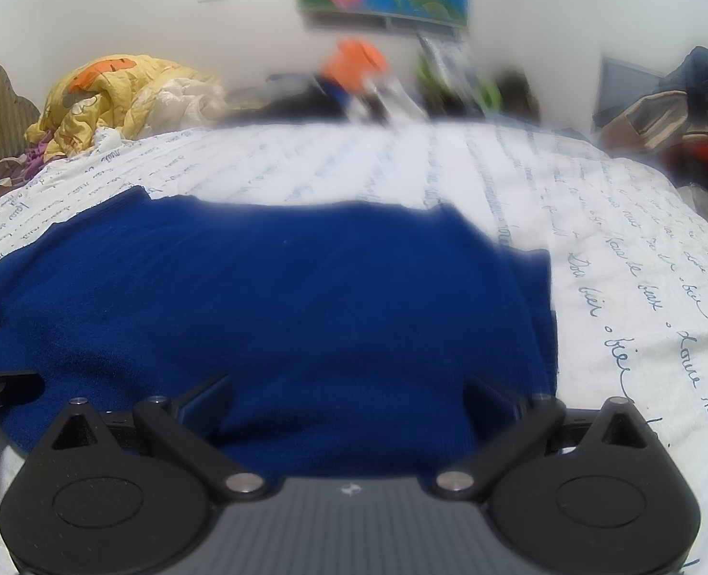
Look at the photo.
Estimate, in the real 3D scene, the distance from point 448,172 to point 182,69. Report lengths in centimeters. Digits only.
90.4
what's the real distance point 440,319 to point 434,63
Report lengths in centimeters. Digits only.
250.6
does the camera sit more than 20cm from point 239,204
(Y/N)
Y
